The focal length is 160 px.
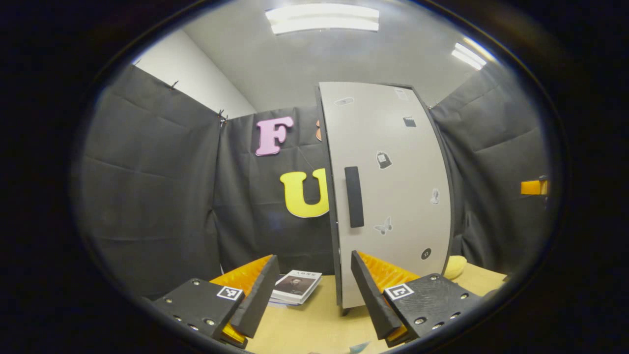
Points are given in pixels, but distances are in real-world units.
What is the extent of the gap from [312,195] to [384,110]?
2.270 ft

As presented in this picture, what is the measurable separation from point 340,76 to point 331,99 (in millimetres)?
2124

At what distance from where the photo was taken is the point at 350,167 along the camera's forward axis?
0.396m

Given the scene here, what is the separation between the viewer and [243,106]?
2.143 meters

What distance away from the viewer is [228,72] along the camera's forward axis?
5.008ft

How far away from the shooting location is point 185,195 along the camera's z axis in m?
0.713

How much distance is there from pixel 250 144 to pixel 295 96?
75.15 inches

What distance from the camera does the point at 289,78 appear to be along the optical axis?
197.2 cm

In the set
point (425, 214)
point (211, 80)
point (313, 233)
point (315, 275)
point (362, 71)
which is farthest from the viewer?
point (362, 71)

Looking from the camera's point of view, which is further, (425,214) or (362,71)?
(362,71)

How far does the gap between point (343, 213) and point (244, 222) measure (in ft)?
2.567

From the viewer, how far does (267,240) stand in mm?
908

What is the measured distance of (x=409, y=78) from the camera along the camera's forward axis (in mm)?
1756

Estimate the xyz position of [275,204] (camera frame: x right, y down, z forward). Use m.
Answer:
(-0.239, 0.189, 0.961)

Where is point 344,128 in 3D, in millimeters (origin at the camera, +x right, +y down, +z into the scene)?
(95, -170, 443)

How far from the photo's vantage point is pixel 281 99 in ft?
8.161

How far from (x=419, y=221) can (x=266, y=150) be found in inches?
40.74

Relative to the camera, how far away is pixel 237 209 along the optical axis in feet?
3.086

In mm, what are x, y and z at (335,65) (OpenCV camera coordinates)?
(322, -1852, 1707)

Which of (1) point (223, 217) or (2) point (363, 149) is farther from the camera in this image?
(1) point (223, 217)

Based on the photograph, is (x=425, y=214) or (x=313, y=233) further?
(x=313, y=233)

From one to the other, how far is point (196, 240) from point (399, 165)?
1103 millimetres

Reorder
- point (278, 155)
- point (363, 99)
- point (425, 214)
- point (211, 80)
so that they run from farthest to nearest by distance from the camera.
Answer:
point (211, 80) > point (278, 155) > point (363, 99) > point (425, 214)
